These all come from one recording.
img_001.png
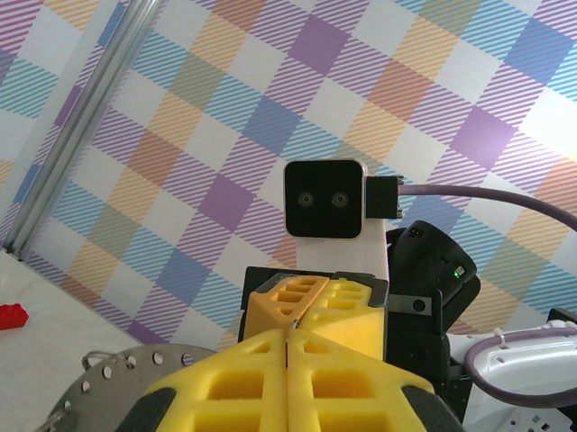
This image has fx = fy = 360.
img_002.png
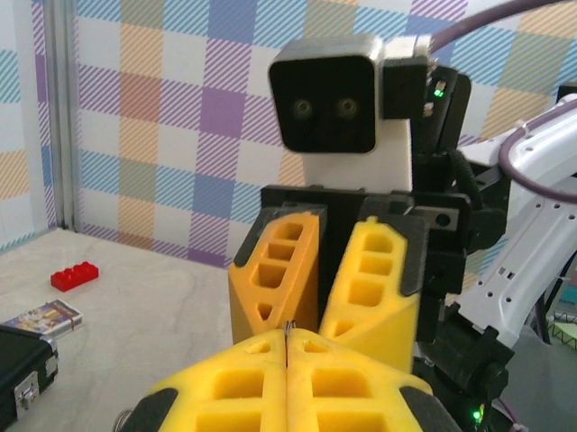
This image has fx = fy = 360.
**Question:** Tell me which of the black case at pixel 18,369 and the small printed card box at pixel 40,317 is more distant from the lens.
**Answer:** small printed card box

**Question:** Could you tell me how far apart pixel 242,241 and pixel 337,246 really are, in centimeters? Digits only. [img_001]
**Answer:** 52.9

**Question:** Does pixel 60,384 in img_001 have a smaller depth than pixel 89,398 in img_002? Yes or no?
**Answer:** No.

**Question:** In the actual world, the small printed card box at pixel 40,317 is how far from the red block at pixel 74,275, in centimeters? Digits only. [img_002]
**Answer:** 11.1

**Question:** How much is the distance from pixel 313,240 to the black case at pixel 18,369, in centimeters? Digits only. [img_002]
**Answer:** 36.9

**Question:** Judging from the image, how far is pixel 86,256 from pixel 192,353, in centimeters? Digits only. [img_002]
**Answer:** 33.1

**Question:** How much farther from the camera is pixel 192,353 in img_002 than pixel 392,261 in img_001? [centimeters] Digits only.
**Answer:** 23.8

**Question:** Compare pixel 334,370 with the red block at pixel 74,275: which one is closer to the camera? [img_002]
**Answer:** pixel 334,370

